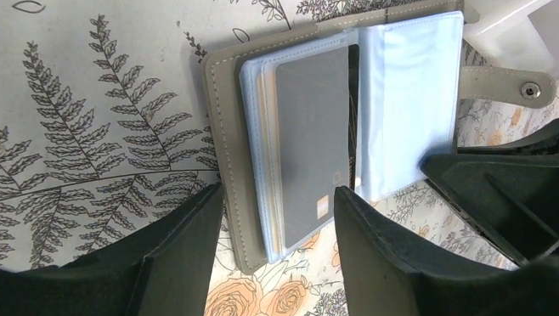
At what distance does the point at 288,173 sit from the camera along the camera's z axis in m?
0.160

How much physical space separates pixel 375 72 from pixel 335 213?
0.229ft

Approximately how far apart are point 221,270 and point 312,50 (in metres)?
0.105

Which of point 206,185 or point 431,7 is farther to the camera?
point 431,7

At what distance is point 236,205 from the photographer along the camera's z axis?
0.156 m

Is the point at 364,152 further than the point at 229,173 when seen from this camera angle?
Yes

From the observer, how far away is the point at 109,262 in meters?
0.073

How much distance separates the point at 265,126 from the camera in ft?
0.471

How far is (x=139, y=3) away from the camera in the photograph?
0.111 meters

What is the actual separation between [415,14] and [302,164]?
10.1cm

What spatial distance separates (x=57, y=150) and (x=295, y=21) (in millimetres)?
101

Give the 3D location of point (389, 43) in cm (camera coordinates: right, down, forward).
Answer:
(5.1, -5.3, 16.8)

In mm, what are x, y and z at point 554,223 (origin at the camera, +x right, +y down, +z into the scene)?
(155, 37, 204)

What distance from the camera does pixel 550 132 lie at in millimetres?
242

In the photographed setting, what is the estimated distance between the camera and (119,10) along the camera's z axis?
0.356ft

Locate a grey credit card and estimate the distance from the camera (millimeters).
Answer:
[312,137], 162 millimeters

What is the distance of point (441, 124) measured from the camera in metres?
0.213

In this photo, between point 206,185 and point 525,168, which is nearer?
point 206,185
